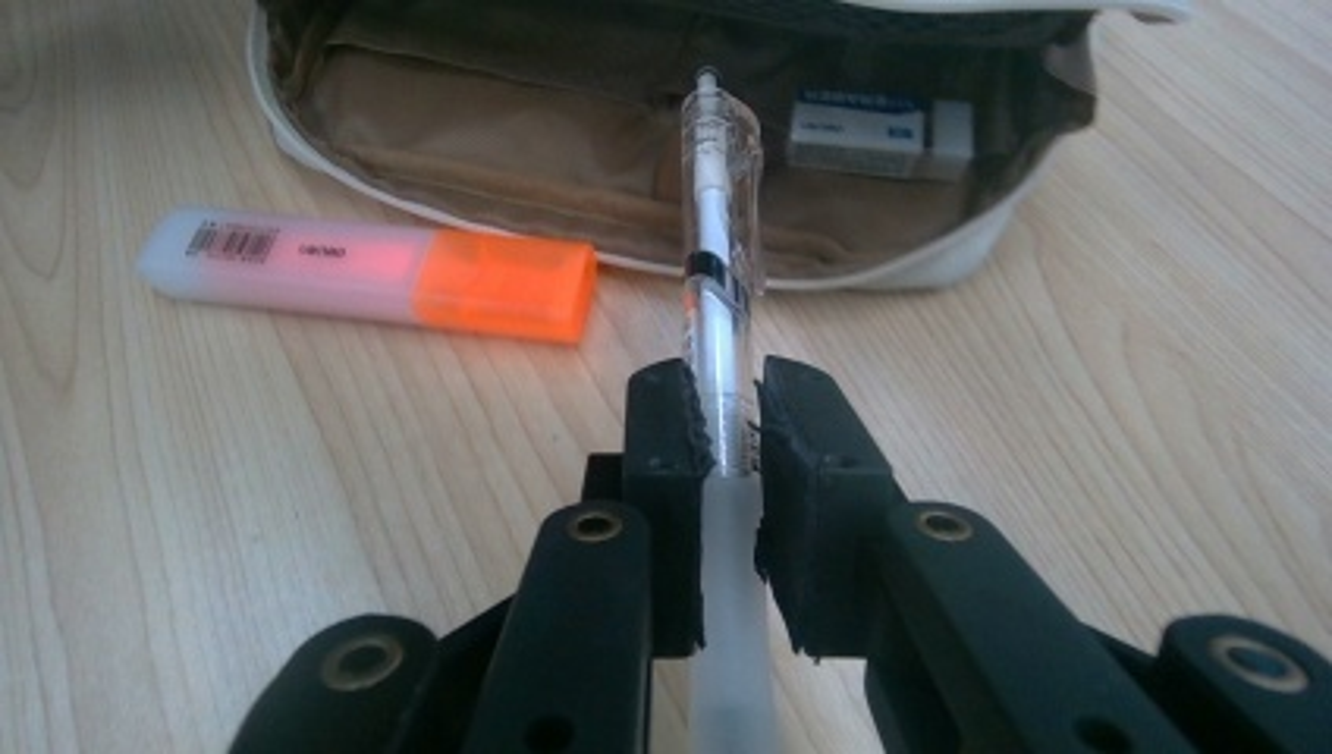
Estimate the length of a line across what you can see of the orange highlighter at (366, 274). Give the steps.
True span ~ 2.3 cm
Edge pixels: (362, 316), (371, 225)
Span in the image = sqrt((371 - 362)**2 + (316 - 225)**2) = 91 px
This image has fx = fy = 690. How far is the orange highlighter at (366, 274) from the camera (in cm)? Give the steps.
Distance = focal length * true span / span in the image = 690 * 2.3 / 91 = 17.4 cm
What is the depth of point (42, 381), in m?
0.175
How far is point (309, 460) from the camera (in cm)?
16.0
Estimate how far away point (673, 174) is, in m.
0.171
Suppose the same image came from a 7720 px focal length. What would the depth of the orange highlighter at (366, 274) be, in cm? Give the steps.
Distance = focal length * true span / span in the image = 7720 * 2.3 / 91 = 195.1 cm
